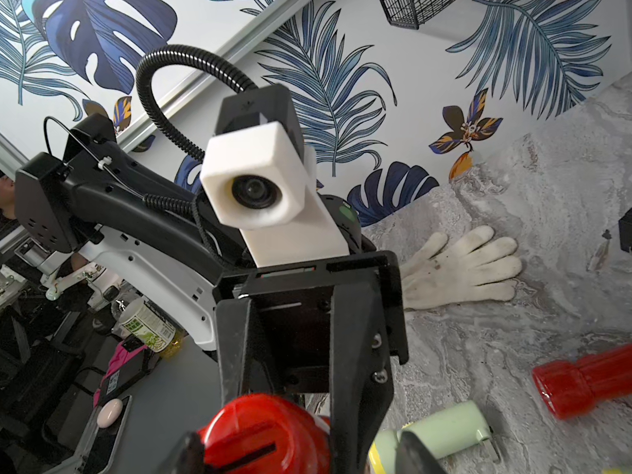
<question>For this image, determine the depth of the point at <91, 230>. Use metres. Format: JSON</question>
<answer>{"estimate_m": 0.350}</answer>
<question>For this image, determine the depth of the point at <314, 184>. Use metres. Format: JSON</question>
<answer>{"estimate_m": 0.164}</answer>
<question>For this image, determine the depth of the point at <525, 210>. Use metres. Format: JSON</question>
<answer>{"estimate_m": 0.534}</answer>
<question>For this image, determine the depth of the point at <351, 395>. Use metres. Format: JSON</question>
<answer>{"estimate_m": 0.130}</answer>
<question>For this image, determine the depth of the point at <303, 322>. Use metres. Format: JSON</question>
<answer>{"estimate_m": 0.175}</answer>
